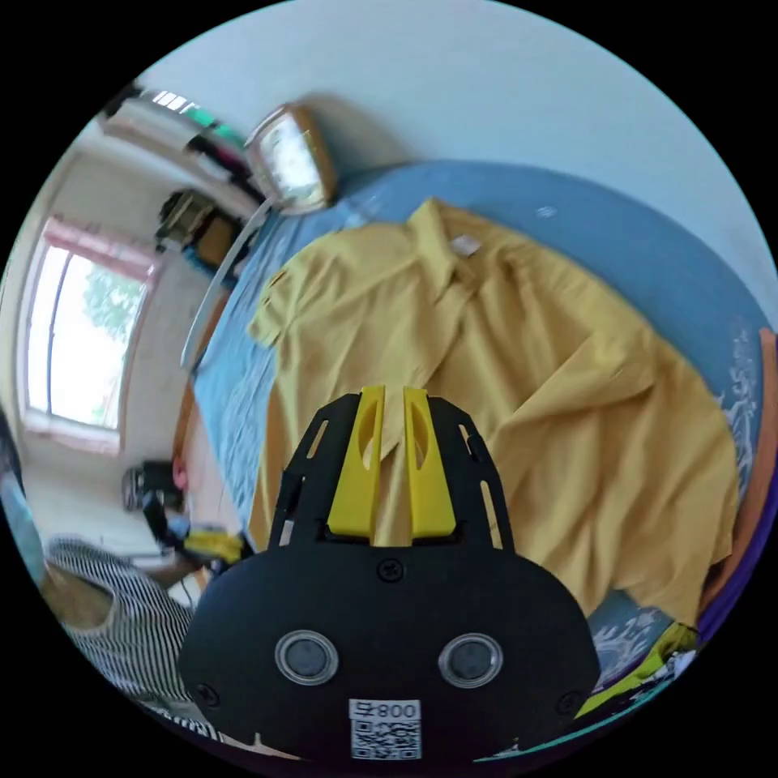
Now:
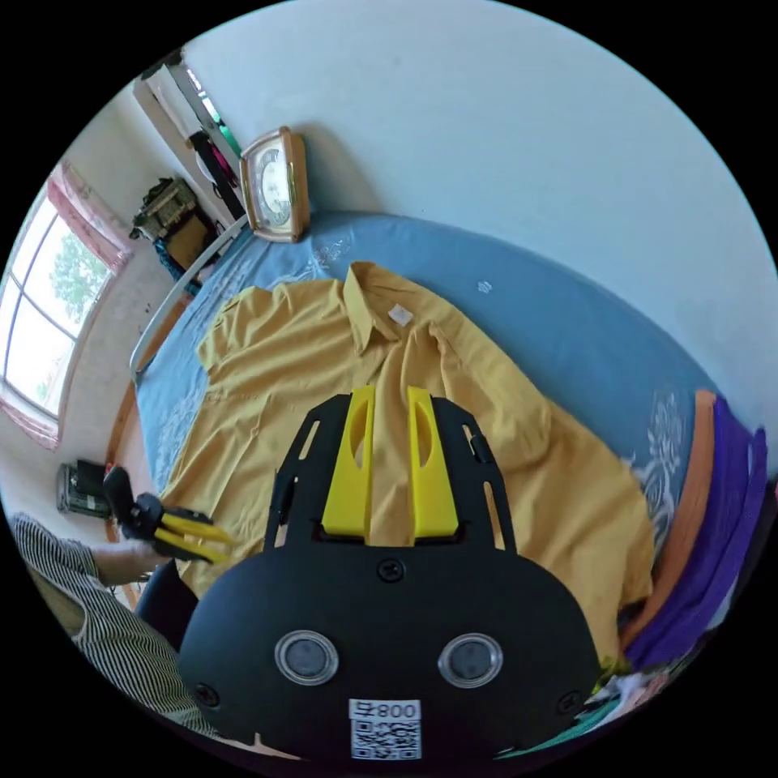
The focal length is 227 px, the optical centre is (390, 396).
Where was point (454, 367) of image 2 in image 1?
[538, 293]
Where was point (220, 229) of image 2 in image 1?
[244, 222]
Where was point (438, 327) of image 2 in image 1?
[512, 254]
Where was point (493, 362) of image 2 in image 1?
[581, 285]
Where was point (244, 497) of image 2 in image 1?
hidden
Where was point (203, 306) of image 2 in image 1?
[246, 291]
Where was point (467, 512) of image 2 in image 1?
on the gripper
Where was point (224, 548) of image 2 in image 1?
hidden
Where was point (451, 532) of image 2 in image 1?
on the gripper
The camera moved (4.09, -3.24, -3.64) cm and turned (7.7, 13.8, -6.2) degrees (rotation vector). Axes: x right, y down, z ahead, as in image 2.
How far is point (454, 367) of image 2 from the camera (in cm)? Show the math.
Same point in image 1: (538, 293)
Lens distortion: too large to triangulate
Depth by eye ≈ 30.7 cm
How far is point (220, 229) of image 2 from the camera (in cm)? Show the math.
Same point in image 1: (244, 222)
Lens distortion: too large to triangulate
Depth by eye ≈ 141.9 cm
